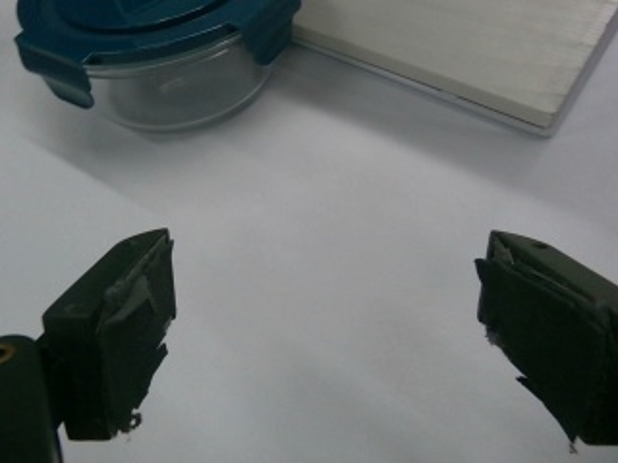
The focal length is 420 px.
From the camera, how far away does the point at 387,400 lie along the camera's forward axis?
0.537 feet

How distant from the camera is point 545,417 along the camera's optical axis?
0.519ft

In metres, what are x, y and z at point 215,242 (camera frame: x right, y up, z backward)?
(-0.047, -0.005, -0.207)

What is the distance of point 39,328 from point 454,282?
189mm

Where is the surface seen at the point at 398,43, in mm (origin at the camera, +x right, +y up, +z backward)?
(56, 118, -264)

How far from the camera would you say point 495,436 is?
0.510 feet

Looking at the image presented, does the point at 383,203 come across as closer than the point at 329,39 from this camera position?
Yes

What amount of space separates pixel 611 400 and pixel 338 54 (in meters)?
0.254

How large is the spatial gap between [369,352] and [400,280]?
0.036 m

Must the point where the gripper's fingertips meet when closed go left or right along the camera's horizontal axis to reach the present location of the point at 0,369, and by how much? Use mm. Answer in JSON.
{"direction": "left", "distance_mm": 48}

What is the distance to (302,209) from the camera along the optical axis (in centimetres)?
21.6

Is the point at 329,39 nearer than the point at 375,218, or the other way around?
the point at 375,218

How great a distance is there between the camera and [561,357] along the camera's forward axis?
75mm

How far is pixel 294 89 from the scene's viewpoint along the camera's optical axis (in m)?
0.268

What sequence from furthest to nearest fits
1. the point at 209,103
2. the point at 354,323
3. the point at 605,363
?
the point at 209,103 → the point at 354,323 → the point at 605,363

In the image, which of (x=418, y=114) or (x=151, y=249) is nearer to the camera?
(x=151, y=249)

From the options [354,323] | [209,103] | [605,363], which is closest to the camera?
[605,363]

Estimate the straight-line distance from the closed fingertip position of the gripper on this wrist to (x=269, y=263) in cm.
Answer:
9.0

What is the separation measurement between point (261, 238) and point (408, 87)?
5.38 inches

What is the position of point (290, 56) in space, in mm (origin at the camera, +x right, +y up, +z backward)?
(-13, 119, -286)

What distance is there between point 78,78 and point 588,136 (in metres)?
0.263

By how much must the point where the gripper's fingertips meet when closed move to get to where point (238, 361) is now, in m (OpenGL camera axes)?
(-0.033, -0.048, -0.062)

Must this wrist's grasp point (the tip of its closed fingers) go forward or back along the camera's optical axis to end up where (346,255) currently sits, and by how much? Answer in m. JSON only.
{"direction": "forward", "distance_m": 0.087}

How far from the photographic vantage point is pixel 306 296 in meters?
0.189

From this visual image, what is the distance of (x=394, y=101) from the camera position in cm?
25.6

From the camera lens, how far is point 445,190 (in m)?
0.217

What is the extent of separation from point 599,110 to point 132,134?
273 millimetres
